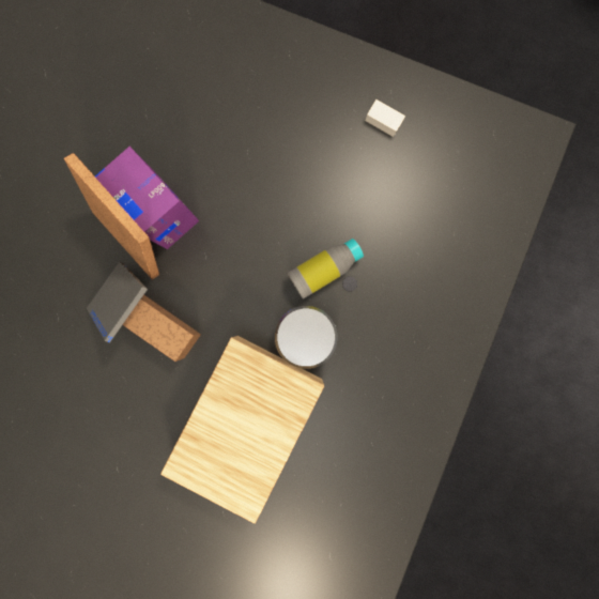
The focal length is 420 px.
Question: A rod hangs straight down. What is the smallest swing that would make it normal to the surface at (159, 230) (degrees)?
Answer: 90

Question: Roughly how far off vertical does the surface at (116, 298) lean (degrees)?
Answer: 46

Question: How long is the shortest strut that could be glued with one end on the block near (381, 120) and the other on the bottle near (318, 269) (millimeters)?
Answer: 167

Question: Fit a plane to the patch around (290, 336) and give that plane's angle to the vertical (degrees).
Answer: 90

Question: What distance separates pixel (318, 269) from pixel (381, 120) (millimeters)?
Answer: 234

